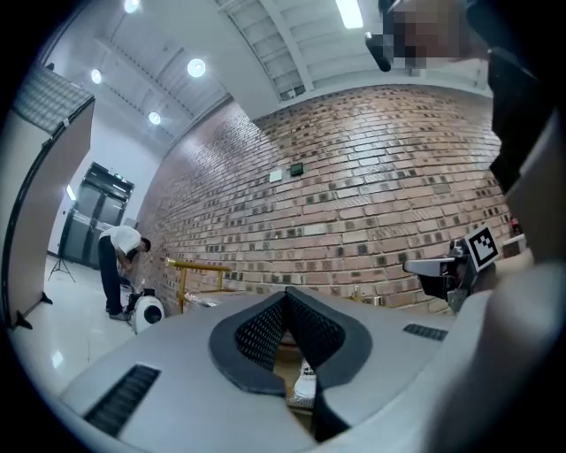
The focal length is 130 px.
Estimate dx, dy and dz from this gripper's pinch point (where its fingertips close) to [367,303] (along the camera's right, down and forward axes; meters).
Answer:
(0.342, 0.276, 0.353)

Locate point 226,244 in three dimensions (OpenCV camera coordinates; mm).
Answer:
(-397, 137, 878)

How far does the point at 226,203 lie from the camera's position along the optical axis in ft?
3.359

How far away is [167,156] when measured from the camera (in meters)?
3.505

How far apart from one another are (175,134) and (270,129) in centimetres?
528.4

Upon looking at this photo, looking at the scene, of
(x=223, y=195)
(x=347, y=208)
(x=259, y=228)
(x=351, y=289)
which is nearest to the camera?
(x=351, y=289)

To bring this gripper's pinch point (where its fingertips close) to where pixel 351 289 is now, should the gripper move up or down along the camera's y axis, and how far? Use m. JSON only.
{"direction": "down", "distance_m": 0.228}

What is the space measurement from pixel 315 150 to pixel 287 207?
0.451 meters

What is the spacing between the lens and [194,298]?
0.964 ft

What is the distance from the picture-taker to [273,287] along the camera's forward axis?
0.650 metres

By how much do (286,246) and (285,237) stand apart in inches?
1.98

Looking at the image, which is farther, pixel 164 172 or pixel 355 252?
pixel 164 172

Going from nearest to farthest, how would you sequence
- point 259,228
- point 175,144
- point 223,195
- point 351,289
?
1. point 351,289
2. point 259,228
3. point 223,195
4. point 175,144

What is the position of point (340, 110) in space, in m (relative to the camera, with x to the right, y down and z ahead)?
(0.474, -0.979, 0.882)

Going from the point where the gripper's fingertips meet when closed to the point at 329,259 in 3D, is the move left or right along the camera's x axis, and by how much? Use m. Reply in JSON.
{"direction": "right", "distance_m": 0.201}

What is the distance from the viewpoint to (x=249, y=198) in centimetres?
92.8

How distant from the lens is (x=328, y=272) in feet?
1.889

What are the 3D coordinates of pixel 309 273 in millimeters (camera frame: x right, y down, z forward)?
(117, 232, 606)

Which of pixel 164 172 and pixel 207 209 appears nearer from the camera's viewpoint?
pixel 207 209

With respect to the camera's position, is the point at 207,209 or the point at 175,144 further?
the point at 175,144

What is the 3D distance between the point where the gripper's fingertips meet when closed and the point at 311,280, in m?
0.538

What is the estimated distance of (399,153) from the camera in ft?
1.934

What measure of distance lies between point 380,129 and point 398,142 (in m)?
0.167

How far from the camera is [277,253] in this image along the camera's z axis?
2.316 ft

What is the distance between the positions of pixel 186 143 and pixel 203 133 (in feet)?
3.060

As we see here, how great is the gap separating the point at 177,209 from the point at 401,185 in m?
2.184

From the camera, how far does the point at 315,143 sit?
0.856m
